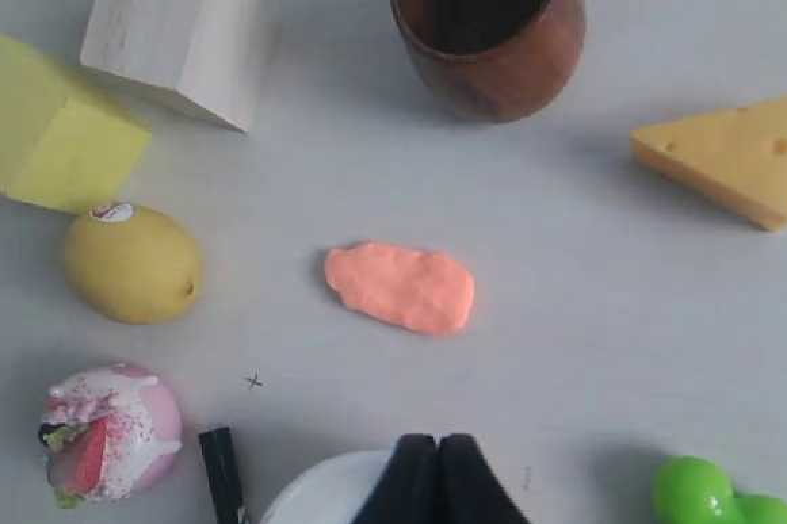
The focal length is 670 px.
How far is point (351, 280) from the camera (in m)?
0.329
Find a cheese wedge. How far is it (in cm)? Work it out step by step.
Location: (745, 156)
Endpoints: (726, 110), (748, 218)
Size in the image = sqrt((748 - 726)^2 + (218 - 110)^2) = 110 px
True size ≈ 4.4 cm
Distance = focal length * true size / size in the image = 670 * 4.4 / 110 = 26.8 cm
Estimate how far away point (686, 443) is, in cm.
29.0
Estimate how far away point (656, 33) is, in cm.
30.4
